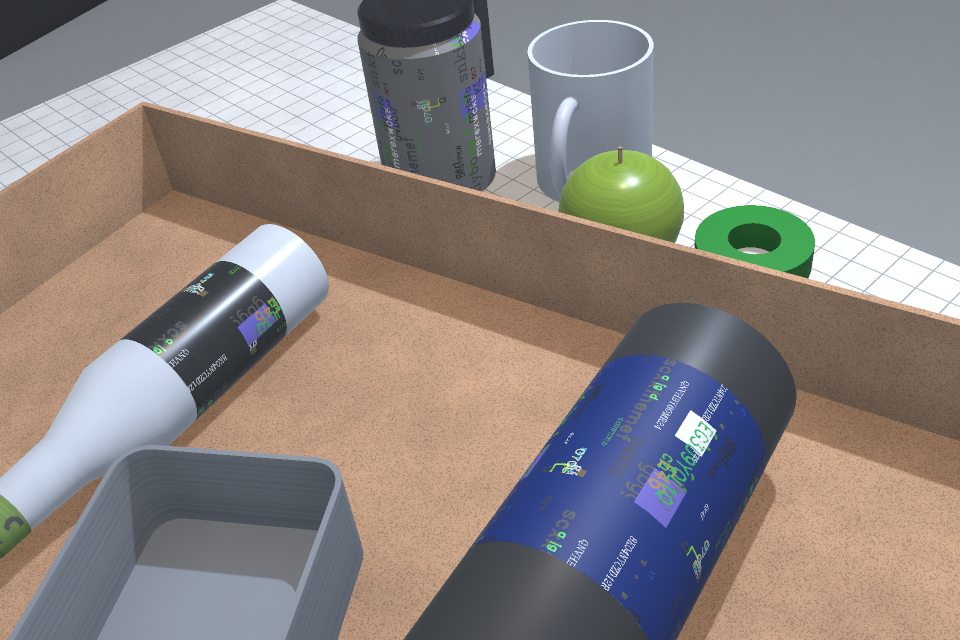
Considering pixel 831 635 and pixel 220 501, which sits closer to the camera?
pixel 831 635

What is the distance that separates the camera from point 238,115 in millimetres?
841

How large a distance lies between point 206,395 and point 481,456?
0.153m

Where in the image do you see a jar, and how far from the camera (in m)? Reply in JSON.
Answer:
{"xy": [428, 88], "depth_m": 0.638}

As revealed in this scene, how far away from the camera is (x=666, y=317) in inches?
18.27

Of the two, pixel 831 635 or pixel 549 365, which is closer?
pixel 831 635

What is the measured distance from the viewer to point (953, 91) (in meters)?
2.351

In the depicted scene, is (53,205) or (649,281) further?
(53,205)

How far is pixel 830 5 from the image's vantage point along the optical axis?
2756mm

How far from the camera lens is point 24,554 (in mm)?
504

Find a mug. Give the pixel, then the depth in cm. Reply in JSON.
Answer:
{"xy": [588, 99], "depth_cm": 63.3}

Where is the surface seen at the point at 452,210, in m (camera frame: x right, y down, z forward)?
(-0.017, -0.066, 0.598)

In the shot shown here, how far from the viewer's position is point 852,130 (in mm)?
2268

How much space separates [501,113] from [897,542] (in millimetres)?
467

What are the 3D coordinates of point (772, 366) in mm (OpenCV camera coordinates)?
(132, 21, 449)

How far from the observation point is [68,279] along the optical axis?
68.1cm

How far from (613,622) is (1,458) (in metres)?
0.375

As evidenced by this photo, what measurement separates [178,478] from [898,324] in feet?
1.164

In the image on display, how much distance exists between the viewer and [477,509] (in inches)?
19.55
